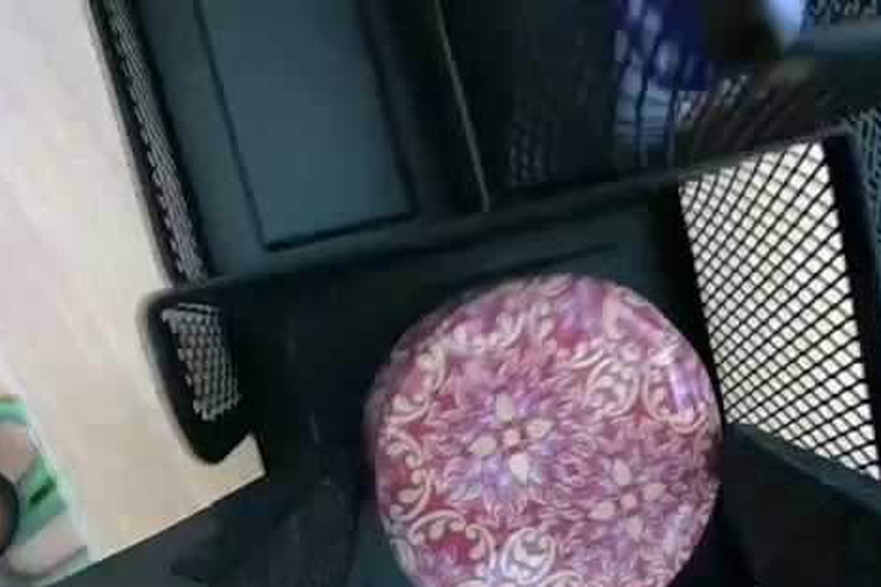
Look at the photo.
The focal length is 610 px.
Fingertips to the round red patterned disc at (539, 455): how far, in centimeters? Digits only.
1.2
